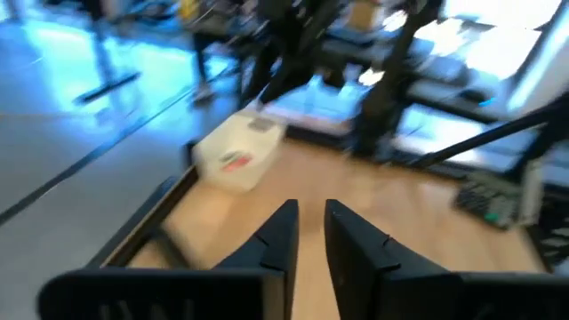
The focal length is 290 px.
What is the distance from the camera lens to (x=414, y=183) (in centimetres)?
71.8

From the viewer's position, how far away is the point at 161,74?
3.178m

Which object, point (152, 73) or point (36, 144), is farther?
point (152, 73)

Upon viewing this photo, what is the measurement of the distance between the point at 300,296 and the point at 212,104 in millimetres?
2528

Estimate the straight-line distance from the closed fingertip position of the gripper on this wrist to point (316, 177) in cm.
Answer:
59.0

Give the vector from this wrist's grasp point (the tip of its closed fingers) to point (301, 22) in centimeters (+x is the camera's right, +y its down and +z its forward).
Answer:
(1.0, -21.2, 28.3)

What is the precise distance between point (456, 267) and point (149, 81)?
10.561 ft

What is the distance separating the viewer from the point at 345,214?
88mm

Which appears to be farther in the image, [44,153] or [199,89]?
[199,89]

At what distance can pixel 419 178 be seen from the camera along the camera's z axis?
738mm

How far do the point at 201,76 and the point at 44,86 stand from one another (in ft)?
4.813

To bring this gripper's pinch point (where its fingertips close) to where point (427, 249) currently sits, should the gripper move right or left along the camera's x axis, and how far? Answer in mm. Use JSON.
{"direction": "right", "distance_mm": 261}

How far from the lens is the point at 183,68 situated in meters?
3.376

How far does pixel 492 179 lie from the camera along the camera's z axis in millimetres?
700

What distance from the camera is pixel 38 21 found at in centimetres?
389.0

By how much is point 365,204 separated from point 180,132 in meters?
2.021

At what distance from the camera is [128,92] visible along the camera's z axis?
2.768 m

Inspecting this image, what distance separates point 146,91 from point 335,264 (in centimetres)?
318.4

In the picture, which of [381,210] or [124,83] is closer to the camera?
[381,210]

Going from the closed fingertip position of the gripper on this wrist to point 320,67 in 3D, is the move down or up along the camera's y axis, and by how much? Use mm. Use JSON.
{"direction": "up", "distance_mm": 151}

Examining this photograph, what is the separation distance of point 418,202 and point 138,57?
12.426 feet

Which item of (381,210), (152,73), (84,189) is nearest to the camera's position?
(381,210)

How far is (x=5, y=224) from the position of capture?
4.873ft

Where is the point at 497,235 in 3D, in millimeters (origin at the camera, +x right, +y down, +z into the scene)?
(447, 153, 606)

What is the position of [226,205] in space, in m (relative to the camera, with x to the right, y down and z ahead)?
(-0.125, 0.088, 0.590)

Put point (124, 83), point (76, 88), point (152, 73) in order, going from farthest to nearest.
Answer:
point (152, 73), point (124, 83), point (76, 88)

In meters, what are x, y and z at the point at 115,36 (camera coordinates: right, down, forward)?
(-2.220, -1.628, 3.676)
